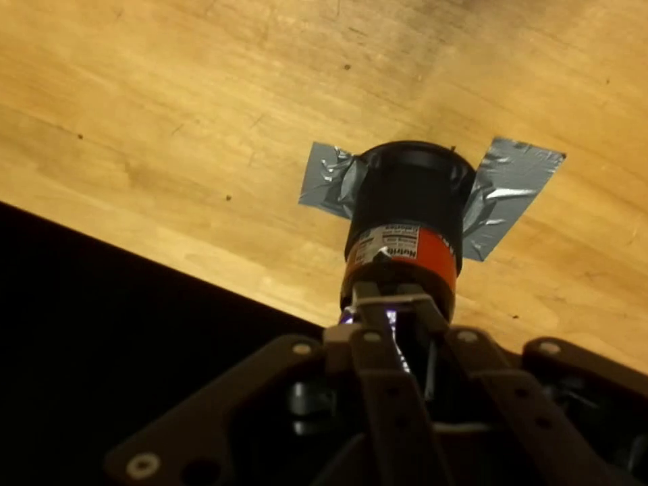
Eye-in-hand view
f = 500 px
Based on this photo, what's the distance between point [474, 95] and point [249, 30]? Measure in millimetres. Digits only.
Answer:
146
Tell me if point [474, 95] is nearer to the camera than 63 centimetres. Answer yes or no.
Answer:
Yes.
